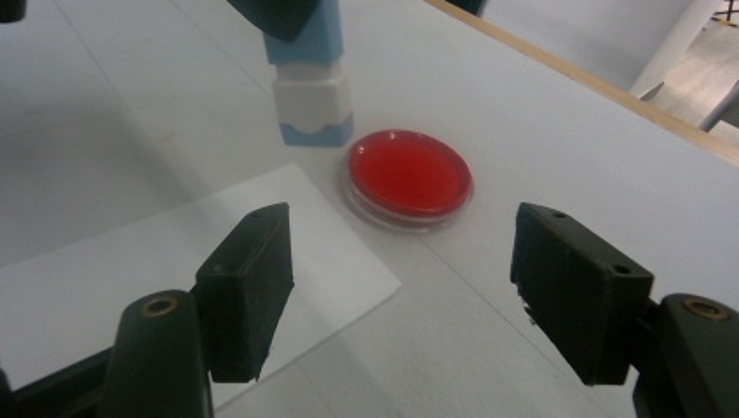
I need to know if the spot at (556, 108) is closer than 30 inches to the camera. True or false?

true

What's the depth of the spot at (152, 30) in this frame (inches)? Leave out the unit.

12.9

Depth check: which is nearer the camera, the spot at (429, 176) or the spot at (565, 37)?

spot at (429, 176)

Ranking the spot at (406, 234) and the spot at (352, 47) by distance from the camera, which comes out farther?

spot at (352, 47)

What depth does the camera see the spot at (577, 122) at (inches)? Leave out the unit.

13.0

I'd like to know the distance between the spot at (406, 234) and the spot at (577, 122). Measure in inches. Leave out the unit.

8.6

